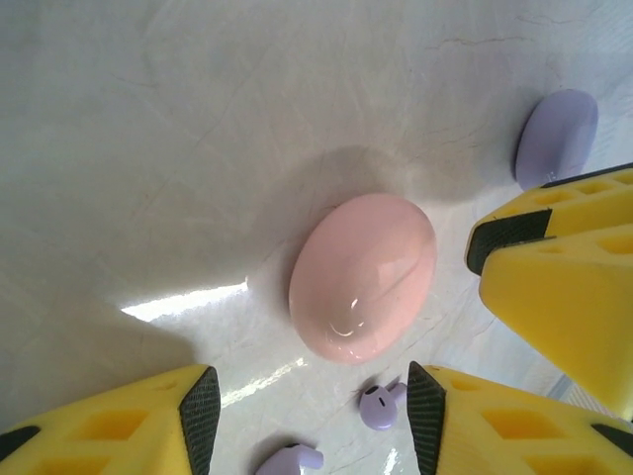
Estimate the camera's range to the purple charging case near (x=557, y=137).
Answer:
16.0 cm.
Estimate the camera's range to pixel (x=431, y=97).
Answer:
12.0 cm.
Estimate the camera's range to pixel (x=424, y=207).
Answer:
13.9 cm.
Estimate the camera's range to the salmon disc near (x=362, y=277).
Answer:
9.5 cm.
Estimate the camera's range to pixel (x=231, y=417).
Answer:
10.8 cm.
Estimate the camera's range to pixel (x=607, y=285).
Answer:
7.9 cm.
